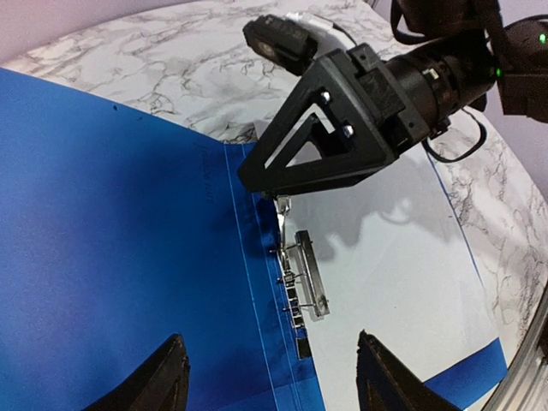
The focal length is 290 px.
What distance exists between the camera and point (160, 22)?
0.366m

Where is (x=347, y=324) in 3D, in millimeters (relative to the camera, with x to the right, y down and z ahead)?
(63, 102, 223)

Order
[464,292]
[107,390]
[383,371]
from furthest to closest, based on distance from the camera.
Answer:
[464,292] → [107,390] → [383,371]

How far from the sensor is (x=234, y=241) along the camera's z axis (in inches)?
9.42

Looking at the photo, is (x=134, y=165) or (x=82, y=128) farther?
(x=134, y=165)

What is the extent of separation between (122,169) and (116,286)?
10.8 cm

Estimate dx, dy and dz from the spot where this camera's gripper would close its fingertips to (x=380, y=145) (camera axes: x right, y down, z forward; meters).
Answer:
(0.053, -0.080, 0.042)

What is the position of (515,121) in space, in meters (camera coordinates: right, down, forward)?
(0.486, -0.159, 0.425)

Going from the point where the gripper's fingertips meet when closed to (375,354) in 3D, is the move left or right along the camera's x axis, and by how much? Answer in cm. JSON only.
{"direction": "right", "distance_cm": 3.1}

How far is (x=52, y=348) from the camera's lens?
0.164m

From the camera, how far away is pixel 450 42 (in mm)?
158

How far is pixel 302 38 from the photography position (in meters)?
0.179

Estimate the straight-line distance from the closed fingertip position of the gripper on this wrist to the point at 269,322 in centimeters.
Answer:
12.8

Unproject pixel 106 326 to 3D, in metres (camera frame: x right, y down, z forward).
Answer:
(-0.126, 0.096, 0.185)

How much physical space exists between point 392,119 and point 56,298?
27.1 centimetres

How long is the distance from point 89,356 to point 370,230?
0.268 m

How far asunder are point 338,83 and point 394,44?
46.9 cm

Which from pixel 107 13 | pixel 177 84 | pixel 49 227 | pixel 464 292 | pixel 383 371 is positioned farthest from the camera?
pixel 107 13

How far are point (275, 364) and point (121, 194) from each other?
0.192 metres

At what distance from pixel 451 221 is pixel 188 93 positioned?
1.103ft

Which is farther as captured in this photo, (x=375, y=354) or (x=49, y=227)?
(x=49, y=227)

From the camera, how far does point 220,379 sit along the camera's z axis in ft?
0.611

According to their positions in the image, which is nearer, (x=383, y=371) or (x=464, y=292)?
(x=383, y=371)

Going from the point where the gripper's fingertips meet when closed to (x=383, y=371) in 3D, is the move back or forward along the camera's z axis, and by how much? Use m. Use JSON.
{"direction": "back", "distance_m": 0.024}

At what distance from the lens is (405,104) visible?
0.450 feet

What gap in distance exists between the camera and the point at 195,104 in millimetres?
300

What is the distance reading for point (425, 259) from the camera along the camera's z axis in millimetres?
265
